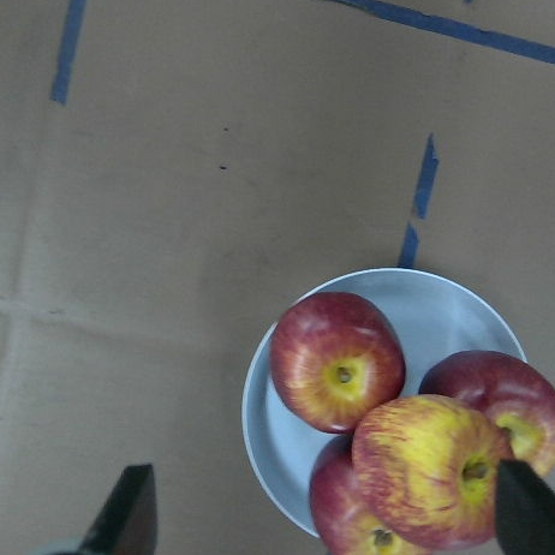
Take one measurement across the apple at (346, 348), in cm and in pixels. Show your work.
Physical span ≈ 7.1 cm
Opposite edges: (281, 399), (386, 318)
Span in pixels = sqrt((386 - 281)^2 + (399 - 318)^2) = 133 px
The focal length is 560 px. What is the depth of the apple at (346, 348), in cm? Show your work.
Distance = focal length * physical span / span in pixels = 560 * 7.1 / 133 = 29.9 cm
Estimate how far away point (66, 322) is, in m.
0.353
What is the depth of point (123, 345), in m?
0.355
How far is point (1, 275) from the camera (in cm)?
35.0
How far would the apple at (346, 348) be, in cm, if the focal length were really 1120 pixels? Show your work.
Distance = focal length * physical span / span in pixels = 1120 * 7.1 / 133 = 59.8 cm
